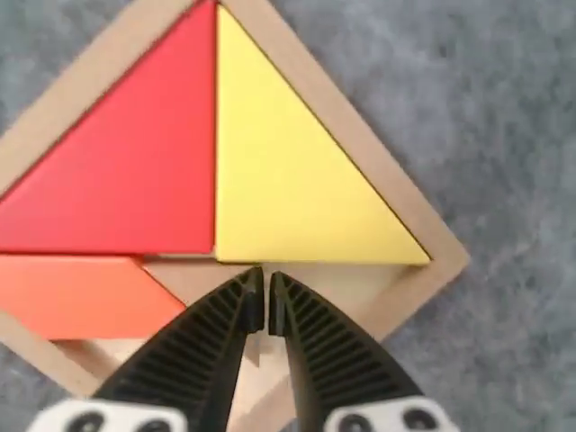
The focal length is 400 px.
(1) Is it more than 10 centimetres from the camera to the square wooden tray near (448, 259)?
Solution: Yep
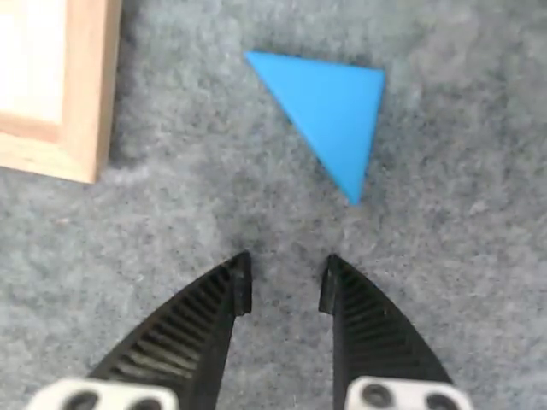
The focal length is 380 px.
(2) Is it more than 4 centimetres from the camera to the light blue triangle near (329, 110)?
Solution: Yep
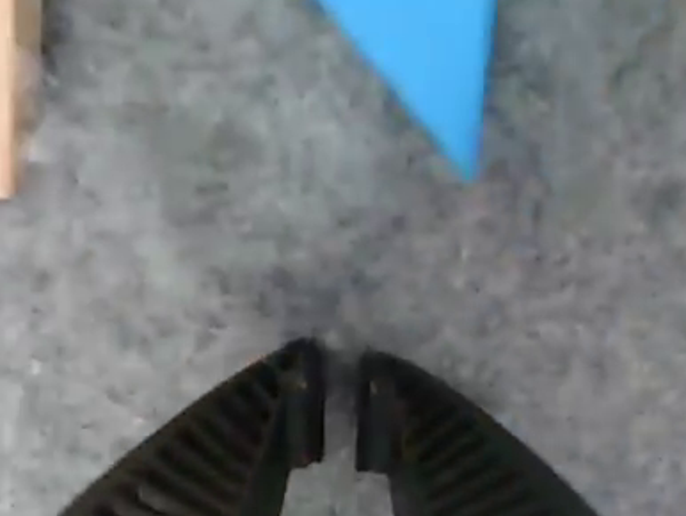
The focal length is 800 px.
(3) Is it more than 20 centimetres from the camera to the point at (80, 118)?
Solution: Nope
